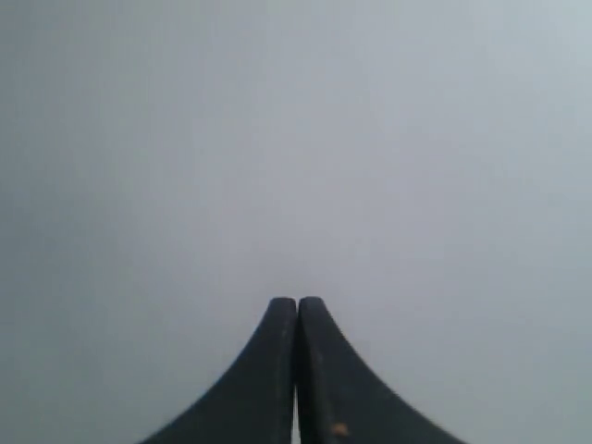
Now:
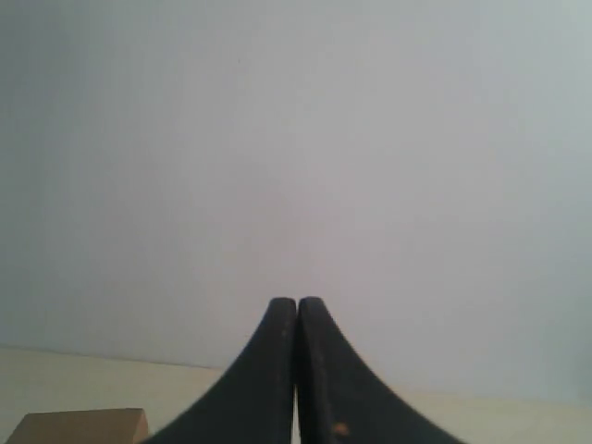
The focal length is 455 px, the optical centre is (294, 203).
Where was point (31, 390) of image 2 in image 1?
out of view
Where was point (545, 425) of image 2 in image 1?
out of view
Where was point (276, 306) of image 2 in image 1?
on the gripper
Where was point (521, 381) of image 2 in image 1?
out of view
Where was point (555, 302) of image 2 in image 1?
out of view
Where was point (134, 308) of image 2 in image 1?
out of view
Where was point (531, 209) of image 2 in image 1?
out of view
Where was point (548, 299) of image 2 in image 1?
out of view
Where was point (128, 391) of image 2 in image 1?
out of view
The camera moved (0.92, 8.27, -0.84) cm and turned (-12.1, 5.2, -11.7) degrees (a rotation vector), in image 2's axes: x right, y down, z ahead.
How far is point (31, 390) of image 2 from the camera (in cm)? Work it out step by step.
Same point in image 1: out of view, so can't triangulate
Estimated depth ≈ 74.1 cm
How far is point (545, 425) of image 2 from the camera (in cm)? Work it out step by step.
Same point in image 1: out of view, so can't triangulate
Estimated depth ≈ 67.8 cm
